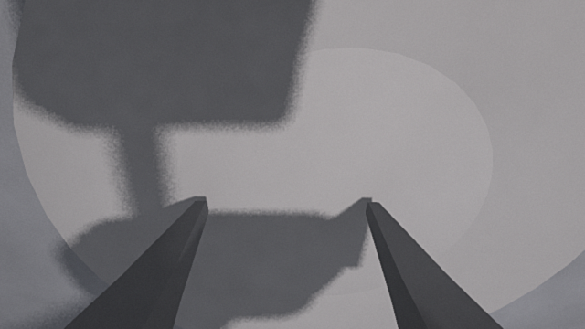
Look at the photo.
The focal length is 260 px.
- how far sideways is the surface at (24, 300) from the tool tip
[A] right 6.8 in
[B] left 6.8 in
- B
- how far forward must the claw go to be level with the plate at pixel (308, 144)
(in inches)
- 0.2 in
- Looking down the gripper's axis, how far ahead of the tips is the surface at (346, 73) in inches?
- 0.2 in
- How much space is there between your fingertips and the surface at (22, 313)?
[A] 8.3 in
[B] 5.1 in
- A
